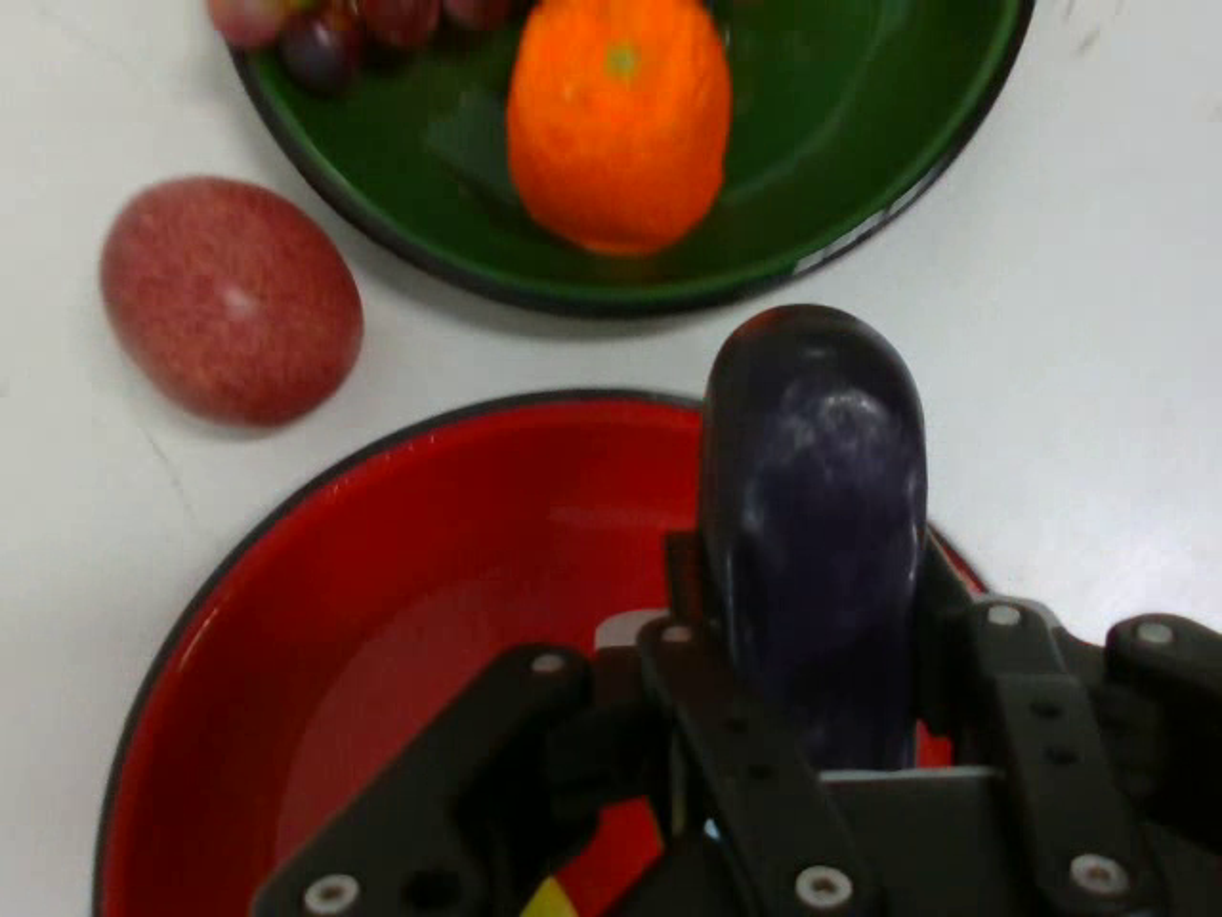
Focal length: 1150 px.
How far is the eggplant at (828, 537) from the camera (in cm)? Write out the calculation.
Physical size ≈ 3.3 cm
Edge pixels: (701, 537), (925, 537)
Size in pixels = 925 - 701 = 224 px
Distance = focal length * physical size / size in pixels = 1150 * 3.3 / 224 = 16.9 cm
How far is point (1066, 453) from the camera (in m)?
0.317
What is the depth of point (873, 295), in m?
0.322
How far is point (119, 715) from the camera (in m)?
0.321
